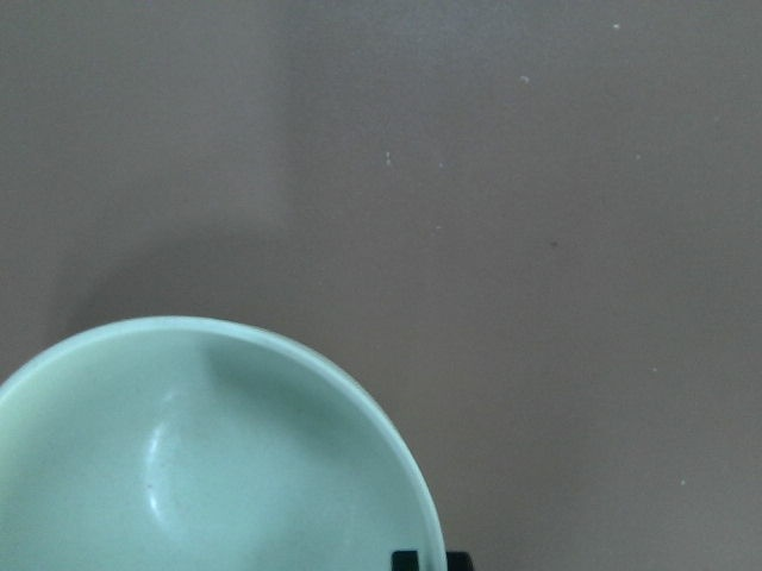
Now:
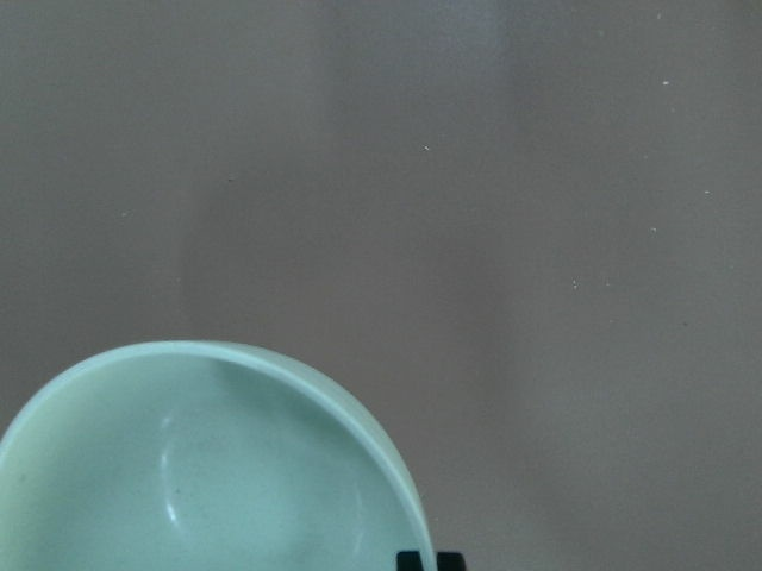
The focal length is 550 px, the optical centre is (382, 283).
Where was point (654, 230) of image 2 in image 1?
[525, 81]
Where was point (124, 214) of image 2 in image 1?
out of view
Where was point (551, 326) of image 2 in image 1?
[342, 226]
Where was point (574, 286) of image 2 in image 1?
[386, 161]
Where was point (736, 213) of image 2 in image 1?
[657, 69]
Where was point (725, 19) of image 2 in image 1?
out of view
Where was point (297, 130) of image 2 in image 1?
out of view
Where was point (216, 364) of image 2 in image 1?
moved
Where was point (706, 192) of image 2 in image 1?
[615, 26]
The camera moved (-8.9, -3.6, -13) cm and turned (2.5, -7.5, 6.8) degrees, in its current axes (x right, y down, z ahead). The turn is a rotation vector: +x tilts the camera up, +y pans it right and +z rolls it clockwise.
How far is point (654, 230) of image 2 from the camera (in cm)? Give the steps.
Same point in image 1: (525, 81)
Lens distortion: small
With the camera's turn undone = (525, 81) rotated by (-2.5, 7.5, -6.8) degrees = (577, 80)
Shift in y = 80 - 230 = -150 px
Pixels from centre = 80 - 283 = -203 px
Depth = (focal length * move down - pixels from centre * move ahead) / shift = (550 * (-3.6) - (-203) * (-13)) / (-150) = (-1980 - 2639) / (-150) = -4619 / (-150) = 30.8 cm
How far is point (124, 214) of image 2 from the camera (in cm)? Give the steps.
Same point in image 1: out of view, so can't triangulate
Estimated depth ~ 36.3 cm
